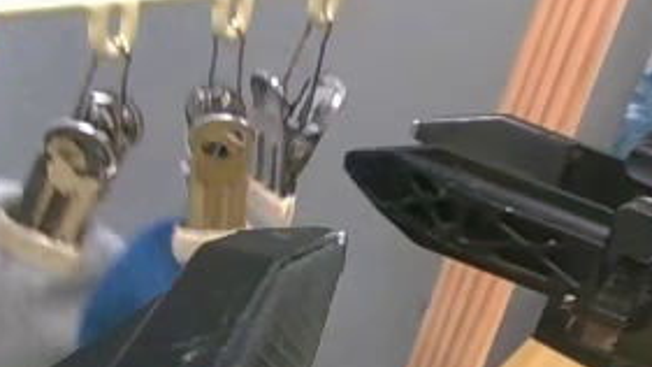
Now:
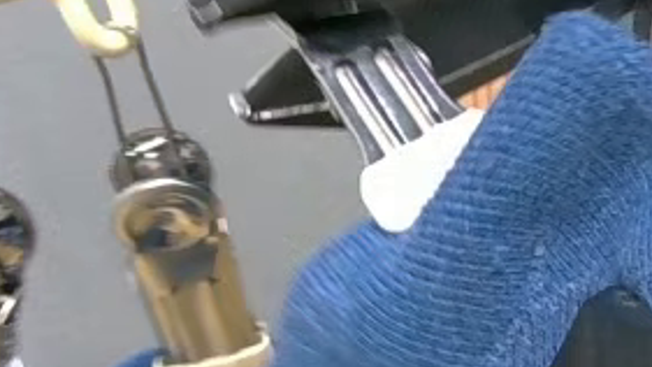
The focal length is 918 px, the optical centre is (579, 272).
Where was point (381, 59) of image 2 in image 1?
moved
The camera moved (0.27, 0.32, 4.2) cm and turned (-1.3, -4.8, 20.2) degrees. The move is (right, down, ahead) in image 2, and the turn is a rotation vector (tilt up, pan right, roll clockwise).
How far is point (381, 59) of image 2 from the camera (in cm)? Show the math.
Match in image 1: it moved, so can't triangulate
Depth by eye ≈ 12.9 cm
